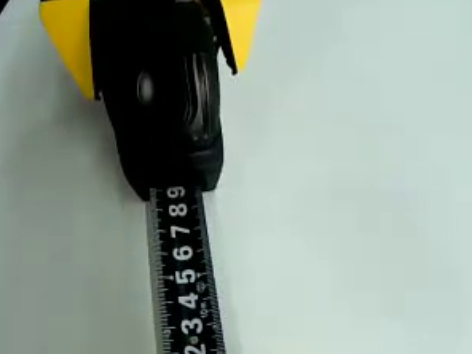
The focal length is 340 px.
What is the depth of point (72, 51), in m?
0.116
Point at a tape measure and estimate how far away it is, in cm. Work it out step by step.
Location: (188, 318)
Edge pixels: (154, 303), (216, 294)
Size in the image = √((216 - 154)² + (303 - 294)²) = 63 px
Physical size ≈ 2.4 cm
Distance = focal length × physical size / size in the image = 340 × 2.4 / 63 = 13.0 cm
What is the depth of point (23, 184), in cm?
16.7
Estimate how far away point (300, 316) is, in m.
0.133
